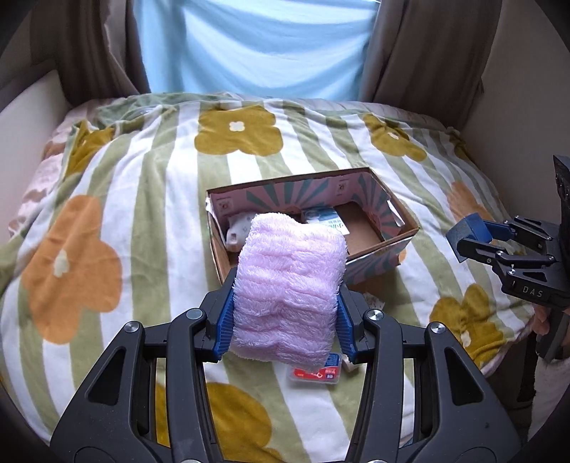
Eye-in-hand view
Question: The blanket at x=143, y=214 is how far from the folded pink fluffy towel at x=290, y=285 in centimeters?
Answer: 36.3 cm

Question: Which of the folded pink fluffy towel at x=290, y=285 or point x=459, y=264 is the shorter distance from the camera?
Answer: The folded pink fluffy towel at x=290, y=285

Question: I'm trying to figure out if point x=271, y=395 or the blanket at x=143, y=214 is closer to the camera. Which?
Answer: Point x=271, y=395

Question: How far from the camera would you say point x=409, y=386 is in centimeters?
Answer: 24.6 cm

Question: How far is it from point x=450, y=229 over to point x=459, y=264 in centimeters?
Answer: 33.4 cm

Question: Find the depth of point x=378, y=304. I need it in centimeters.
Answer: 32.9 cm

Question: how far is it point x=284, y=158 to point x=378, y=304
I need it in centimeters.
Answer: 39.3 cm

